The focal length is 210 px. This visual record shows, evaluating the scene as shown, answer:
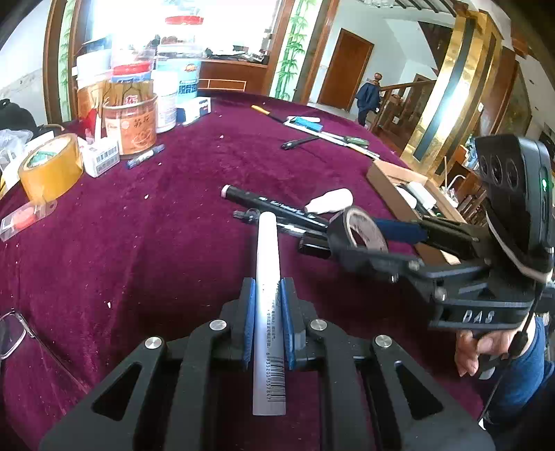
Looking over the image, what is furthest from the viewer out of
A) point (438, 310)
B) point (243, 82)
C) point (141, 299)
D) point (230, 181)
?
point (243, 82)

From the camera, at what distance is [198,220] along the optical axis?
0.205 m

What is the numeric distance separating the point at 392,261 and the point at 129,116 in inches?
12.49

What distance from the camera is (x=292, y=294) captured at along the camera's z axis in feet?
0.332

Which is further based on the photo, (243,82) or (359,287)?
(243,82)

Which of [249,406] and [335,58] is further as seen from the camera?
[335,58]

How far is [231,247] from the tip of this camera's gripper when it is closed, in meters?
0.072

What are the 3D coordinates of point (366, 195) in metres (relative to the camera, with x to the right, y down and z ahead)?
(0.162, -0.053, 0.319)

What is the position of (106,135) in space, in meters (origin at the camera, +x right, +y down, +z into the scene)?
(-0.248, -0.143, 0.241)

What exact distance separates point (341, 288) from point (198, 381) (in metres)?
0.166

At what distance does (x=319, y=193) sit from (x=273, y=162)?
0.086 m

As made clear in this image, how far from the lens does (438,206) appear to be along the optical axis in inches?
14.45

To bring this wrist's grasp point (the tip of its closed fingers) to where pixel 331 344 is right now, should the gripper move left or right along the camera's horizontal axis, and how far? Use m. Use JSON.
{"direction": "right", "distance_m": 0.024}

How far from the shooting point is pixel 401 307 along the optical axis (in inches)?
7.21

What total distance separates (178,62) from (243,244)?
14.75 inches

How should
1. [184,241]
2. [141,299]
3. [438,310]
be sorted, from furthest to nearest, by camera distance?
[184,241] → [141,299] → [438,310]

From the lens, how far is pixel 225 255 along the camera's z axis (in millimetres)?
185

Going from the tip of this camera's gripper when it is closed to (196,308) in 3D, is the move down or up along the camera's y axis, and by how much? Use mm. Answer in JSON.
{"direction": "down", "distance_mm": 25}

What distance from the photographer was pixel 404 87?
221.5cm

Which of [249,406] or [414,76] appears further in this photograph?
[414,76]

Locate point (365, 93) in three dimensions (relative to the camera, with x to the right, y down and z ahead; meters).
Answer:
(1.458, -1.972, 2.458)

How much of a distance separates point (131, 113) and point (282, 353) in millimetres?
303

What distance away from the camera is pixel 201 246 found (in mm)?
186

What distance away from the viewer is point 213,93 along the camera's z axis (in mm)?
476

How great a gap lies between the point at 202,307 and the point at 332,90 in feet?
17.276

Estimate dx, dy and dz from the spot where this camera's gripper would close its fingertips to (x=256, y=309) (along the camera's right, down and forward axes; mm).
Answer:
(-5, 8, -24)

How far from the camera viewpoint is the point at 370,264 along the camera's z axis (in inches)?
4.59
